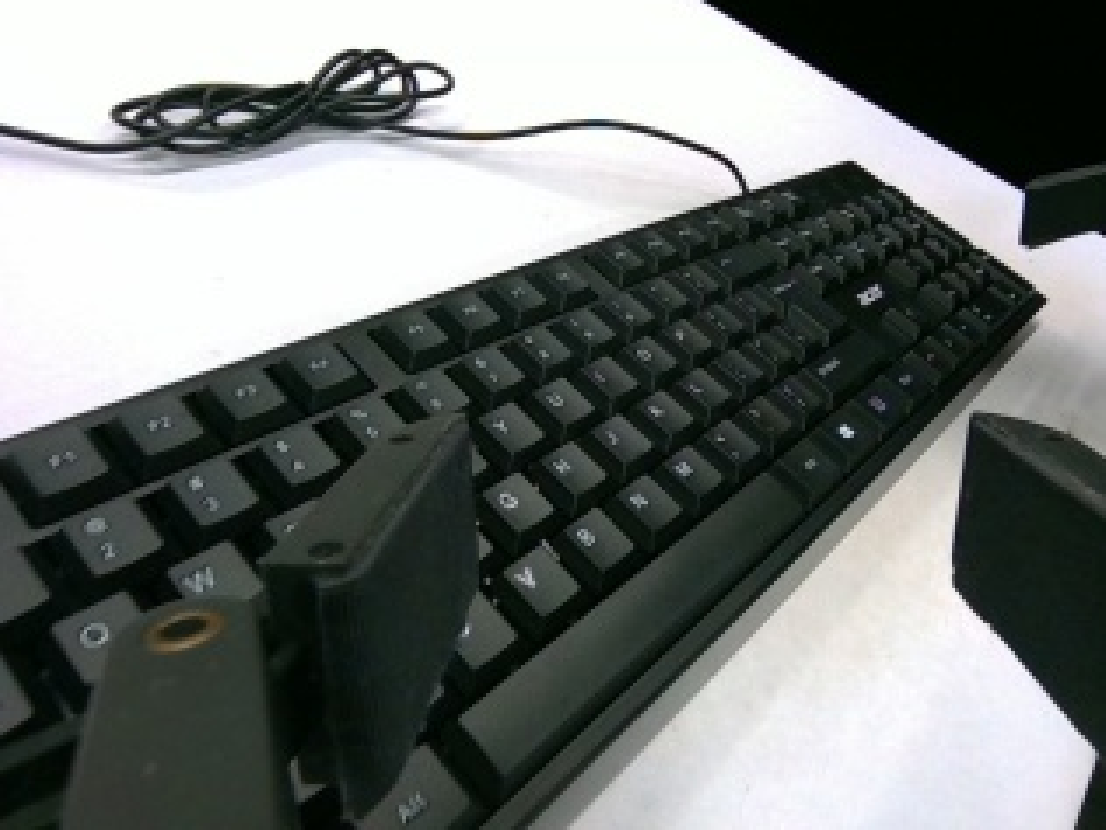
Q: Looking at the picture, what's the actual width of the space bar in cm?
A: 1.6 centimetres.
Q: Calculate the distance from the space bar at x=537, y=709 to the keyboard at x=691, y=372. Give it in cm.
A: 11.7 centimetres.
